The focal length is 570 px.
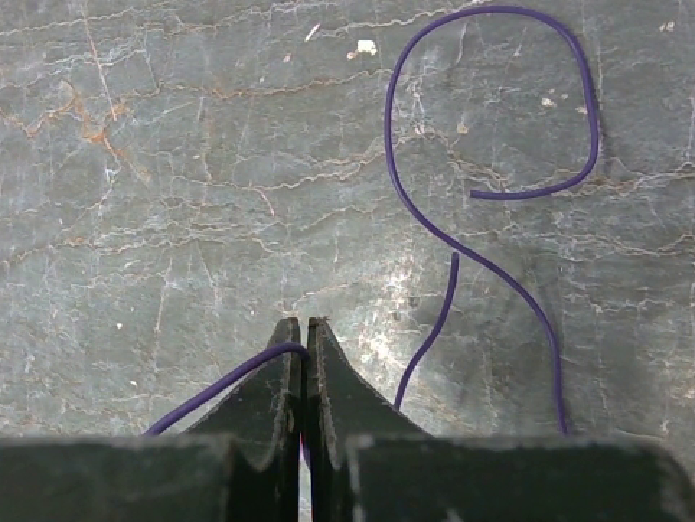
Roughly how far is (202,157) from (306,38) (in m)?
0.06

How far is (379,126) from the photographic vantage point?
0.630ft

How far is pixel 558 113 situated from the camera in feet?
0.55

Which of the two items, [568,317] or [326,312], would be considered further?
[326,312]

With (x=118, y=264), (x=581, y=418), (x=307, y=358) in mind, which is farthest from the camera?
(x=118, y=264)

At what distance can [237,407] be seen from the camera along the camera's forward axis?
8.8cm

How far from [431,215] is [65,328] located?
0.599 feet

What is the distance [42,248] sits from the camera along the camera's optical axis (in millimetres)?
266

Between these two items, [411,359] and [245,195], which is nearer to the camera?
[411,359]

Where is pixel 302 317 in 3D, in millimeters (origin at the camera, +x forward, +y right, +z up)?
(203, -17, -21)

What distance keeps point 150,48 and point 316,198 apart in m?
0.11

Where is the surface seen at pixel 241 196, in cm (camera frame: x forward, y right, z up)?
(21.6, -4.1, 2.5)

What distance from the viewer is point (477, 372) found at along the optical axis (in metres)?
0.18

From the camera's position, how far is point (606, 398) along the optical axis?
0.16 m

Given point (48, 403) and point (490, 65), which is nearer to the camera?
point (490, 65)

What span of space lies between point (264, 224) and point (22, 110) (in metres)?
0.16

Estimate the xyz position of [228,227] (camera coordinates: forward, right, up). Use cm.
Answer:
(21.8, -4.7, 1.3)

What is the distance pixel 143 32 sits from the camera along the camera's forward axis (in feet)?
0.79

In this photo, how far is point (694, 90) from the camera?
15.4cm

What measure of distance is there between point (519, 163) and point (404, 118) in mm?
41

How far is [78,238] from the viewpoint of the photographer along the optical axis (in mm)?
255

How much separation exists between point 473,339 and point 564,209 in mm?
47

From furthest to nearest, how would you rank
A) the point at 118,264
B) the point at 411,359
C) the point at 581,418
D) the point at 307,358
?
the point at 118,264
the point at 411,359
the point at 581,418
the point at 307,358
